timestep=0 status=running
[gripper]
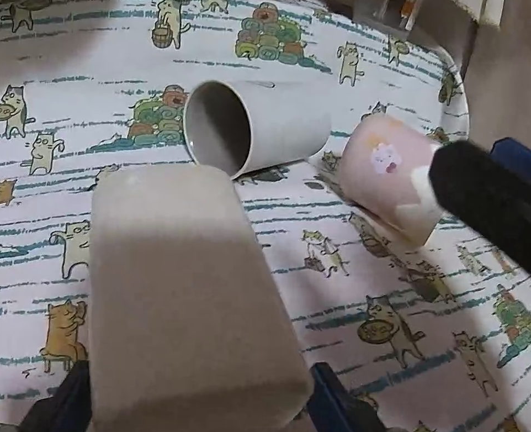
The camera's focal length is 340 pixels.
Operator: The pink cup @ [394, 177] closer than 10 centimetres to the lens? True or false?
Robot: False
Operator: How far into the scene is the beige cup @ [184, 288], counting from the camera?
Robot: About 9.5 centimetres.
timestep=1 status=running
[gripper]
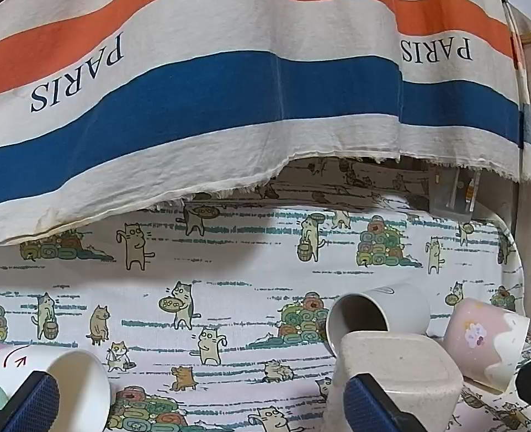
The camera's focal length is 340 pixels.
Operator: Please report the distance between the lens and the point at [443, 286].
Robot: 44.2 centimetres or so.
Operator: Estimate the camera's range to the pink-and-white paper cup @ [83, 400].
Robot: Approximately 20.1 centimetres.
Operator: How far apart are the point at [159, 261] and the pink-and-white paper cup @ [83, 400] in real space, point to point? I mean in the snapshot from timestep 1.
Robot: Looks like 17.4 centimetres.
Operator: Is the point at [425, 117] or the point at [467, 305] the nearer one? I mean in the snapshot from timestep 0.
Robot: It's the point at [467, 305].
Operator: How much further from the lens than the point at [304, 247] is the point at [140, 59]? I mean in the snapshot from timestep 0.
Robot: About 4.6 centimetres further away.
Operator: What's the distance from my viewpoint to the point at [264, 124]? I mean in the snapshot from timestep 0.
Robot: Roughly 24.1 centimetres.
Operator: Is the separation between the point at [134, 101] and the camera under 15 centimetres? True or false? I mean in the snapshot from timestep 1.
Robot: False
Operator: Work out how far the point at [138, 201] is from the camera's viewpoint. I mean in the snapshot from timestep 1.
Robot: Somewhere near 25.4 centimetres.
